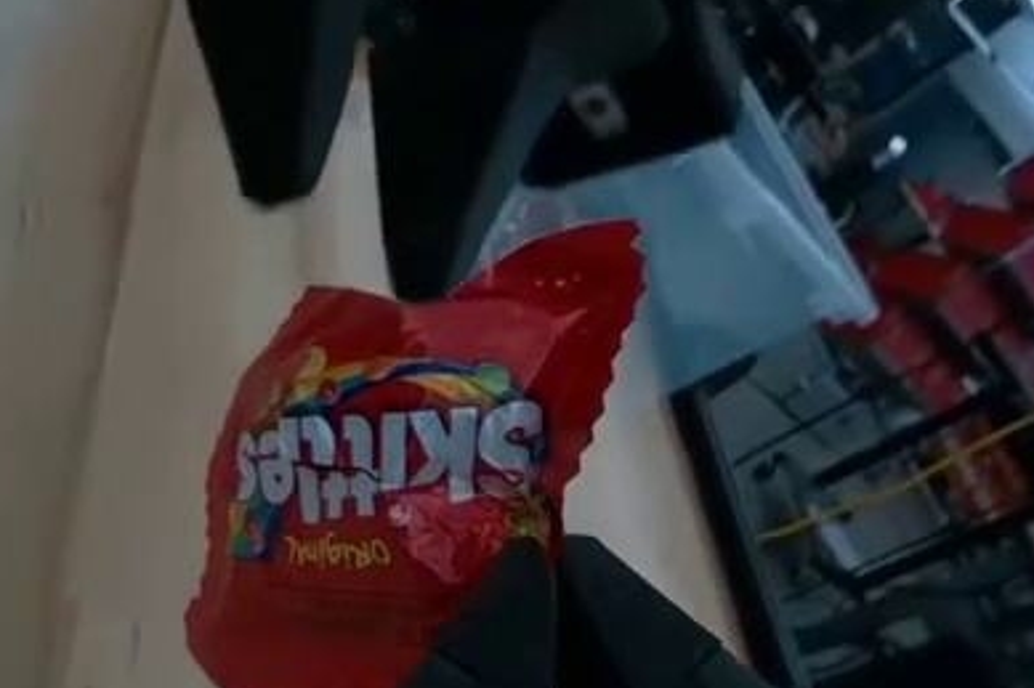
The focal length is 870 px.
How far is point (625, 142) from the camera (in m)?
0.218
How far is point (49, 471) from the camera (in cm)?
22.0
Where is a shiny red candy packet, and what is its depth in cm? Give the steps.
Location: (418, 407)
Opposite edges: (238, 393), (558, 501)
Apparent size = √((558 - 238)² + (501 - 393)²) = 338 px
Physical size ≈ 4.6 cm
Depth = focal length · physical size / apparent size = 870 · 4.6 / 338 = 11.8 cm
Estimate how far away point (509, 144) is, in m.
0.150
